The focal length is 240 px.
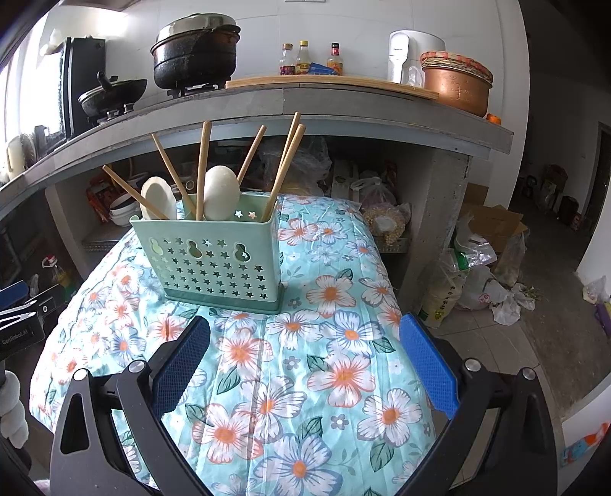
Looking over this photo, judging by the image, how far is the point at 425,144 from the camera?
1.558 feet

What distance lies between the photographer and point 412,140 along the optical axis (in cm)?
47.1

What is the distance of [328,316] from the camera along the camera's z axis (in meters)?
0.291

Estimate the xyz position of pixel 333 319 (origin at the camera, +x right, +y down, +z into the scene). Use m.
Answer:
(0.040, 0.085, 0.289)

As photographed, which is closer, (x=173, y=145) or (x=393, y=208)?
(x=173, y=145)

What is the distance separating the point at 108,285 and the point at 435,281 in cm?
95.4

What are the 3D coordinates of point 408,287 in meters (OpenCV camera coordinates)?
(0.370, 0.126, 0.762)

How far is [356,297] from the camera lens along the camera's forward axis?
31.4cm

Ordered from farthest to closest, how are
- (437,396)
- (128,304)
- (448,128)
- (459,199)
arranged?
1. (459,199)
2. (448,128)
3. (128,304)
4. (437,396)

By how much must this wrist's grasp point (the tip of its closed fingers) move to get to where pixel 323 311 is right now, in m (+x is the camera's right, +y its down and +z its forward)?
(0.026, 0.041, 0.171)

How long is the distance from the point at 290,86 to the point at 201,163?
12.87 inches

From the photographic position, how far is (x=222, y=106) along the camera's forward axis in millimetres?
396

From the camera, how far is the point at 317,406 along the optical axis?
19.8 cm

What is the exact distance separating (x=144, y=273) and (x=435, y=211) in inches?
28.16

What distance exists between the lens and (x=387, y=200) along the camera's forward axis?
73.1 centimetres

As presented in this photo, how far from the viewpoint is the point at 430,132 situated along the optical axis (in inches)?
17.53

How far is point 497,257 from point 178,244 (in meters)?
1.359

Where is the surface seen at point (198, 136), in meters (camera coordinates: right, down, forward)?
(-0.248, -0.275, 0.469)

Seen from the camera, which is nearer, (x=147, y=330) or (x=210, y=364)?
(x=210, y=364)

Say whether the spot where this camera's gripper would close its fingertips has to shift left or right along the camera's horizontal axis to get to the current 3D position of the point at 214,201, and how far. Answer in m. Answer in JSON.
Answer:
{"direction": "left", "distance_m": 0.086}

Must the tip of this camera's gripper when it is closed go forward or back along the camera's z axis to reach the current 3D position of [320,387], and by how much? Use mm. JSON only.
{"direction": "forward", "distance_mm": 89}

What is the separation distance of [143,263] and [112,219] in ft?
2.150

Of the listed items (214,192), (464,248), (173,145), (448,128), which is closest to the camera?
(214,192)

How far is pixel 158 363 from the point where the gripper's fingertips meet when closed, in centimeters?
8.2

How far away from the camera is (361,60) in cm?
72.7

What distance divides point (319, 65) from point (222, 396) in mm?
1029

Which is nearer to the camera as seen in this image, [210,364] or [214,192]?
[214,192]
